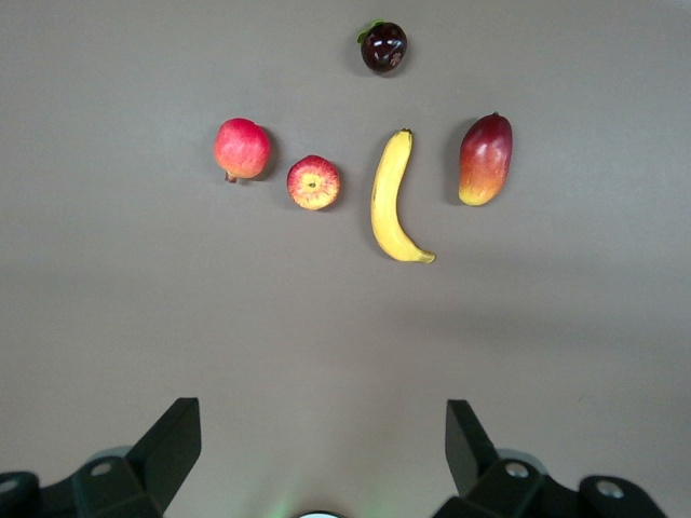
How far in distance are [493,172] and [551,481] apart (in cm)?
49.8

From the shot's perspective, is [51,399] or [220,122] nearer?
[220,122]

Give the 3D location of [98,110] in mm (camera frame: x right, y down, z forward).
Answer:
(-373, -229, 619)

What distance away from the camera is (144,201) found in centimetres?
64.0

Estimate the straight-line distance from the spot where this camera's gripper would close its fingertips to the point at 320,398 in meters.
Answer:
0.541

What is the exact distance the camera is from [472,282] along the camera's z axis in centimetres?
63.1

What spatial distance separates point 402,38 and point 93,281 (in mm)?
592

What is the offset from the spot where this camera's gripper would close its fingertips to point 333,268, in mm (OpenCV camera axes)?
(-14, -55, 477)

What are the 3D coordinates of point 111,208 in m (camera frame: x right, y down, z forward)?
(-0.368, -0.085, 0.645)

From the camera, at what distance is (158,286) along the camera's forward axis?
0.663 meters

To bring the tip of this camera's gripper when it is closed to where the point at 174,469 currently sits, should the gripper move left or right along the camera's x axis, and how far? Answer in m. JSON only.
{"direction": "left", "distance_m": 0.044}

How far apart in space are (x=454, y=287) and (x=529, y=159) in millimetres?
214

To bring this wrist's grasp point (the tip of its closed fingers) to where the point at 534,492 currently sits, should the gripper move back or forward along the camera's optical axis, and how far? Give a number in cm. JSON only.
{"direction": "back", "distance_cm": 6.8}

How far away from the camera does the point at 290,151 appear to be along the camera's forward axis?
614 mm

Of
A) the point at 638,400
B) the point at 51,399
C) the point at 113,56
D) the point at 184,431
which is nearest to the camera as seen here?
the point at 184,431

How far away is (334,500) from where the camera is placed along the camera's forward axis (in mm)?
713

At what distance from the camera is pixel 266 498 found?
2.364 ft

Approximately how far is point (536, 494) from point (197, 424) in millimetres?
113

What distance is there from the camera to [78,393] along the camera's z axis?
70.7 centimetres

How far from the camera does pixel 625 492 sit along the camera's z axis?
9.3 cm

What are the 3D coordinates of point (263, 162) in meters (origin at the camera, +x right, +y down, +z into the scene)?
(-0.117, -0.139, 0.575)

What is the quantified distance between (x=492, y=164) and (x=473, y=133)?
5.0 cm

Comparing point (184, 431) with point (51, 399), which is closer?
point (184, 431)

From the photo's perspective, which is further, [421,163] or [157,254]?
[157,254]

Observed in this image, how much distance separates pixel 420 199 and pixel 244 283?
0.979 ft

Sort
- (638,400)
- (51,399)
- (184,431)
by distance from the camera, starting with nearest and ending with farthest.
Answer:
(184,431), (638,400), (51,399)

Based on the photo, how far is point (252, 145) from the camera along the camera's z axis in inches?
21.63
